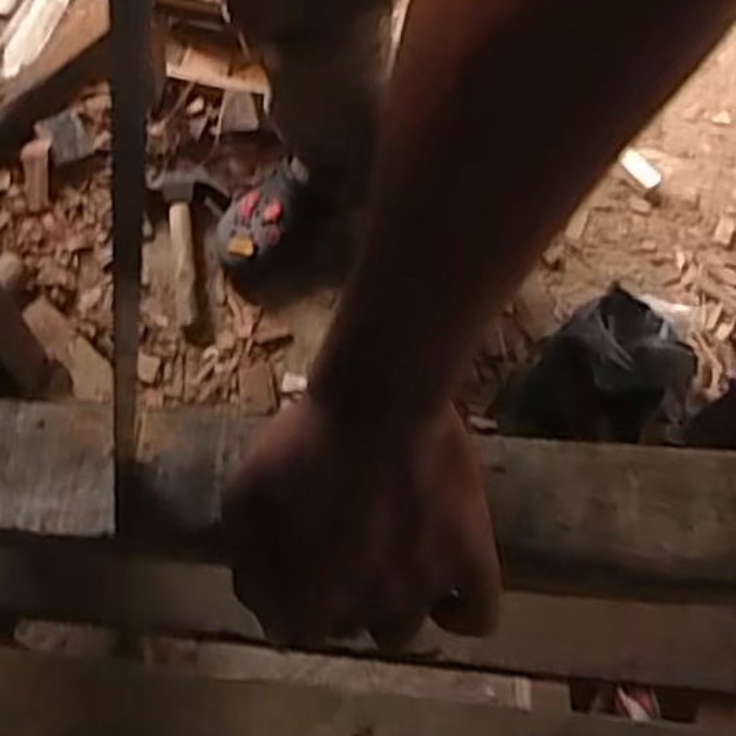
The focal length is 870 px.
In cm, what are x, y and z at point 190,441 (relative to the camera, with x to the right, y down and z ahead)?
(-7.8, 3.1, 37.5)

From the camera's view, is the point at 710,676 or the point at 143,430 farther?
the point at 710,676

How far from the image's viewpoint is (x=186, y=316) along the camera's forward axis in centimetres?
101.9

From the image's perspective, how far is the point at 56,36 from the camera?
1.180m

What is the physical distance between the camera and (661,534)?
37.5 cm

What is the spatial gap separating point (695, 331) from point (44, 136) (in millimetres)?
851

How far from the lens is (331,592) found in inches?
13.33

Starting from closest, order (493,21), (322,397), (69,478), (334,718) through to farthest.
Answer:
(493,21), (322,397), (69,478), (334,718)

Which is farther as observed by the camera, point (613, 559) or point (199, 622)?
point (199, 622)

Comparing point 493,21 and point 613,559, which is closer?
point 493,21

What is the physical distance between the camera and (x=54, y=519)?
0.355 m

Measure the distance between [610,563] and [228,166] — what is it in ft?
2.921

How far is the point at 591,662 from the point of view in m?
0.566

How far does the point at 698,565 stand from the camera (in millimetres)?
372

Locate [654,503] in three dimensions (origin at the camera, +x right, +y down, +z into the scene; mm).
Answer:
(116, 54, 380)

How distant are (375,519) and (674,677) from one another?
1.079 ft

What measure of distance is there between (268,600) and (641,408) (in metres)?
0.698

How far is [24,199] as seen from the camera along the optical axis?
3.480 feet

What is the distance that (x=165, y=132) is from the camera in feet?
3.639

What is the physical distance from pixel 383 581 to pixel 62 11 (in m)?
1.160

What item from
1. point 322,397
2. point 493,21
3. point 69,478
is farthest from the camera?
point 69,478

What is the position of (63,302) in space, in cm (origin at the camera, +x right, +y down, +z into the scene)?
(-36.9, -7.9, 101.1)

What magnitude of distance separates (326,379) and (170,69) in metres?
0.975
